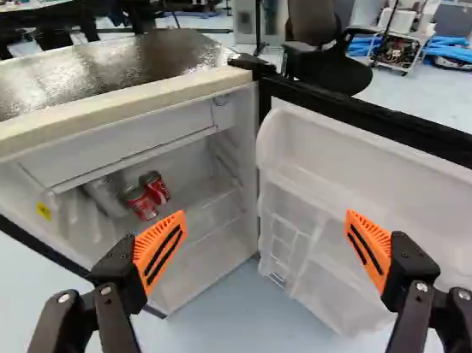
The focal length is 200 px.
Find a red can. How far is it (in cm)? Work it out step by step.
Pixel: (151, 181)
Endpoints: (147, 173), (163, 203)
Size in pixels = sqrt((163 - 147)^2 + (203 - 173)^2) = 34 px
True size: about 10.2 cm
Depth = focal length * true size / size in pixels = 200 * 10.2 / 34 = 60.0 cm
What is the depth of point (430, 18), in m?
2.133
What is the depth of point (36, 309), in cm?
75.2
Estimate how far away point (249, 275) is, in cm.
87.0
